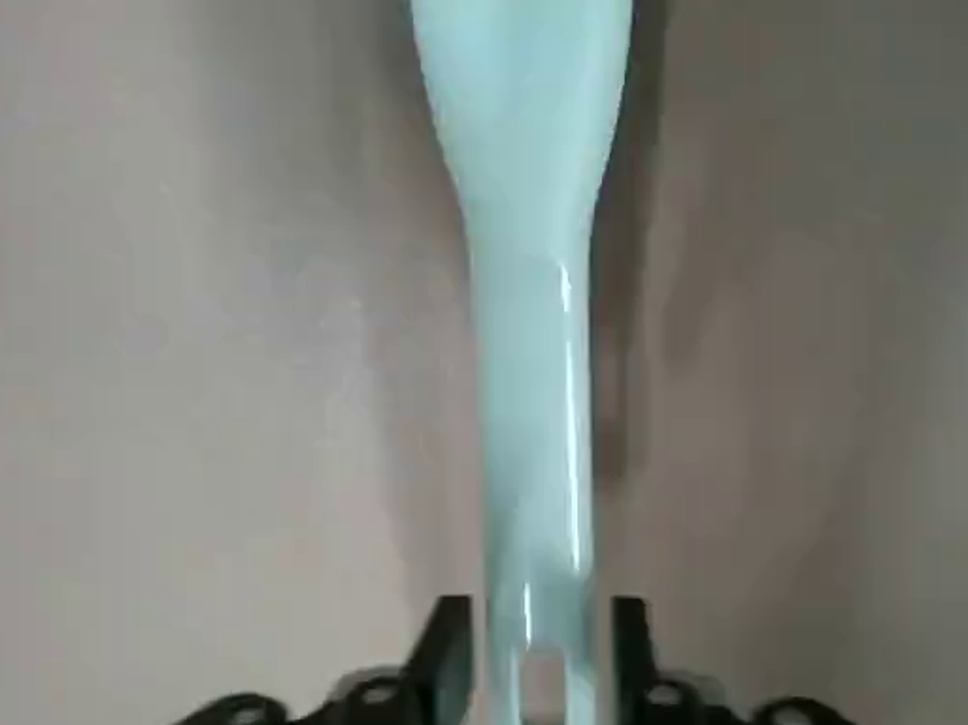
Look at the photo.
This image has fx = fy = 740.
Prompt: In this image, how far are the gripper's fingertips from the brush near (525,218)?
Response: 8.6 centimeters

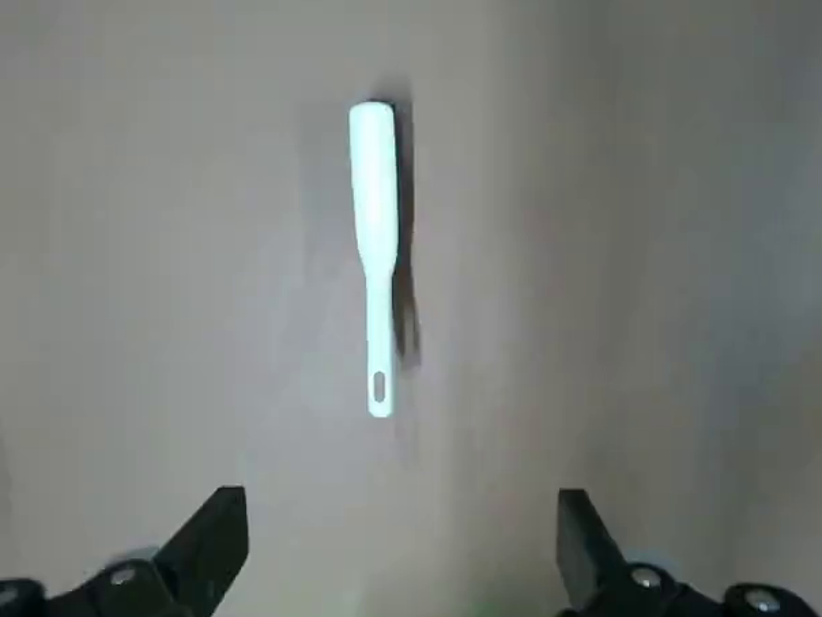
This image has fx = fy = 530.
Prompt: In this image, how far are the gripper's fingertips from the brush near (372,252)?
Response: 34.6 centimeters

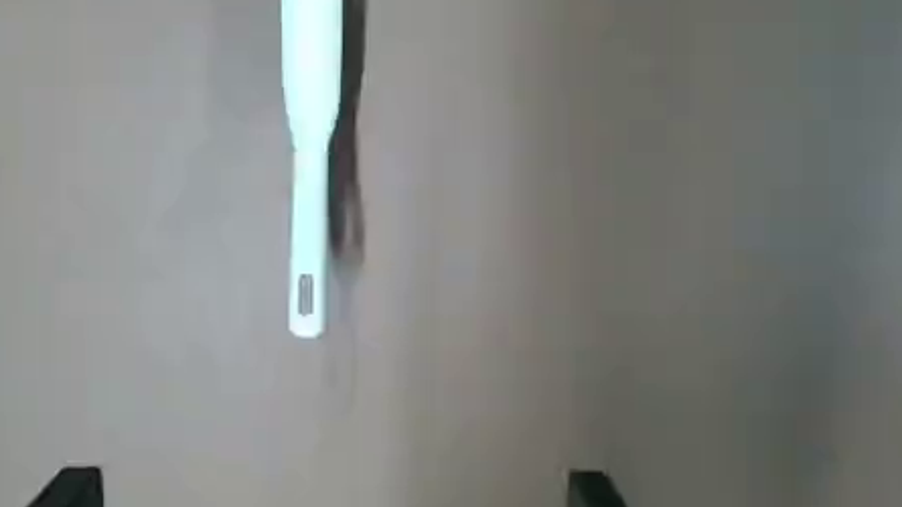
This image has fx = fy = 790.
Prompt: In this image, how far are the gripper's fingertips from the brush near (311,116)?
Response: 38.2 centimeters

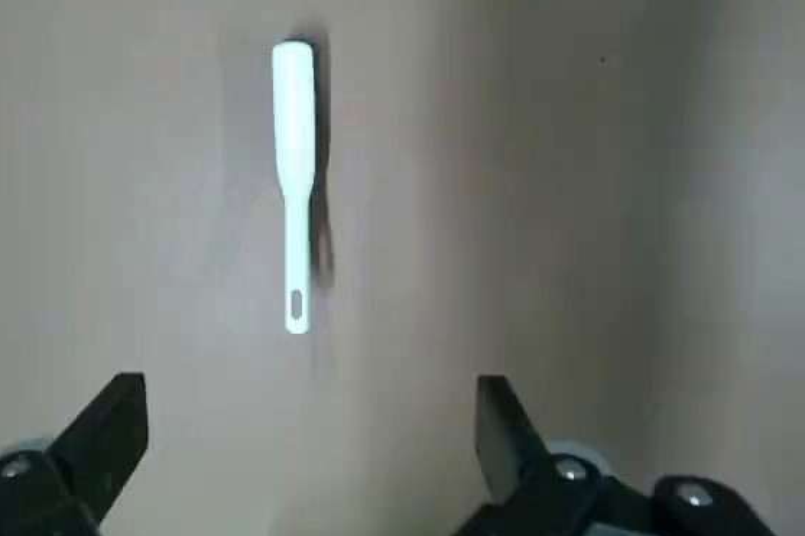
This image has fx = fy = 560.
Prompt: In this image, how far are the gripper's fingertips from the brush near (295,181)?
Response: 39.7 centimeters

